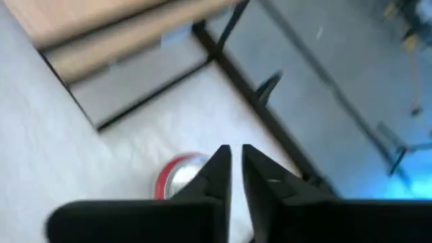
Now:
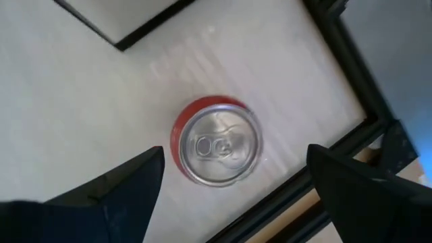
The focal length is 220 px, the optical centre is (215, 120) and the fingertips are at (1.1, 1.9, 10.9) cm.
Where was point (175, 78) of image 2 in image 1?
[145, 152]
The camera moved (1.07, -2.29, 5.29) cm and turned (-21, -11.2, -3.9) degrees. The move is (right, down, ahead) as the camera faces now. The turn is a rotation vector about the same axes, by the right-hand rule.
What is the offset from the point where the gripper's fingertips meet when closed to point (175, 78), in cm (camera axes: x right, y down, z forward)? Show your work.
In image 1: (145, 152)
Lens distortion: small, but the shift is too small to rely on once the turn is undone
Depth by eye ≈ 25.0 cm
Right of the camera = (x - centre x) × depth / focal length = (175 - 215) × 25.0 / 220 = -4.5 cm
Down from the camera = (y - centre y) × depth / focal length = (78 - 120) × 25.0 / 220 = -4.8 cm
From the fingertips = (right, down, depth) - fingertips = (-4.5, -4.8, 25.0) - (1.1, 1.9, 10.9) = (-5.6, -6.7, 14.1) cm
If I closed now, would that point be between the fingertips? no
